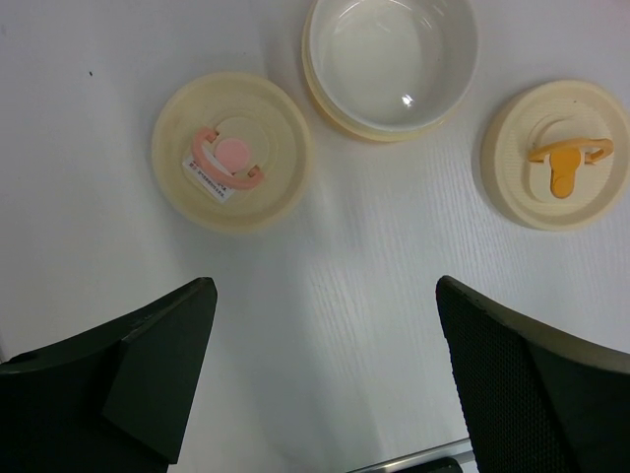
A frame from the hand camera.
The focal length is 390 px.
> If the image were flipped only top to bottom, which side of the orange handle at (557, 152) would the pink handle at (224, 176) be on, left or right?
left
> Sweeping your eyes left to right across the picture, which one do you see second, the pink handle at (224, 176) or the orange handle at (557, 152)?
the orange handle
